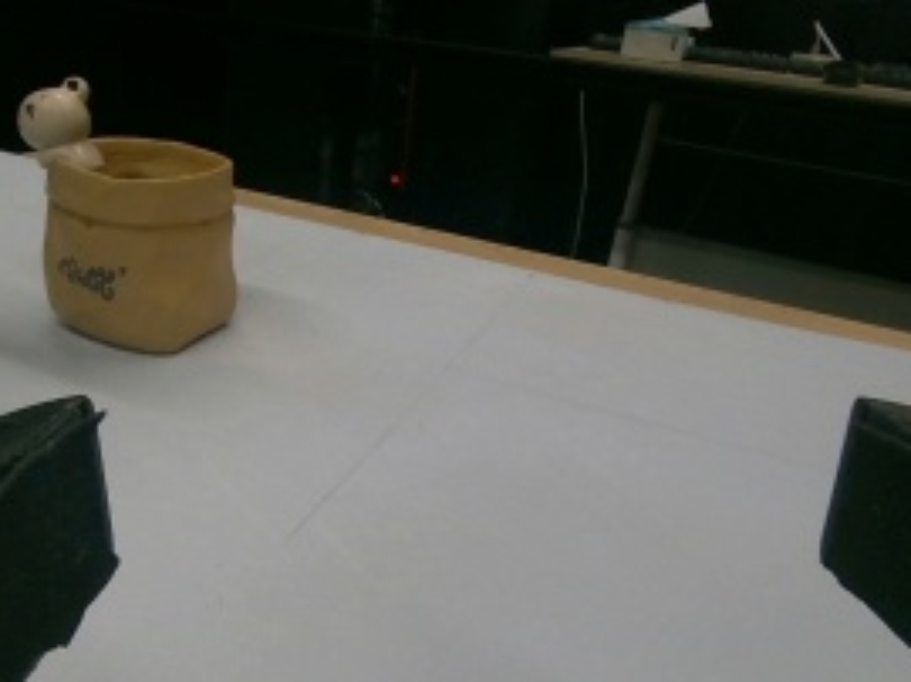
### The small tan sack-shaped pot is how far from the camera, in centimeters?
30.1 centimetres.

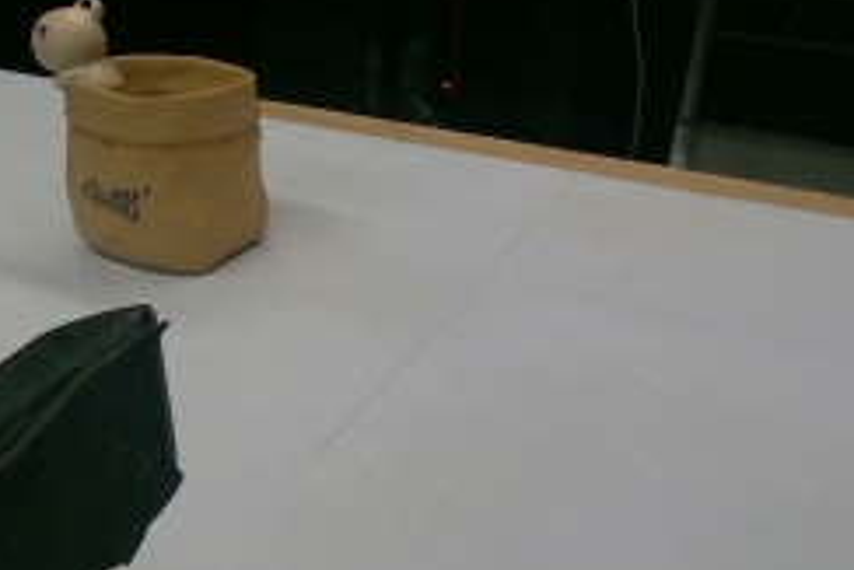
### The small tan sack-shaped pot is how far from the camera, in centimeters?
30.6 centimetres.

